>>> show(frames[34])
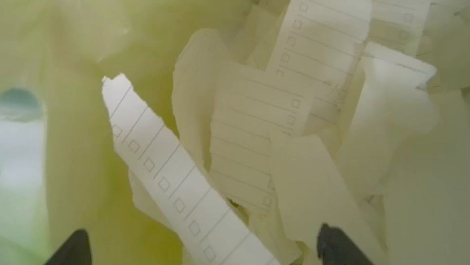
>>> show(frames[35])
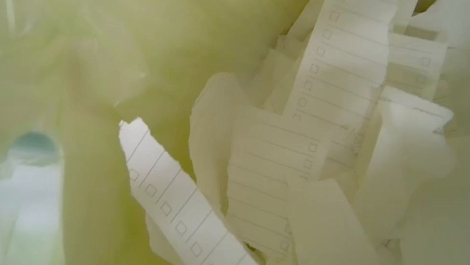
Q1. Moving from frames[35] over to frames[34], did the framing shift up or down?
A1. down

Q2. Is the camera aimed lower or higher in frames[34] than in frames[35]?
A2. lower

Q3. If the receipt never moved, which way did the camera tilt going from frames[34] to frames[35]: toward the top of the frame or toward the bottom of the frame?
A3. toward the top of the frame

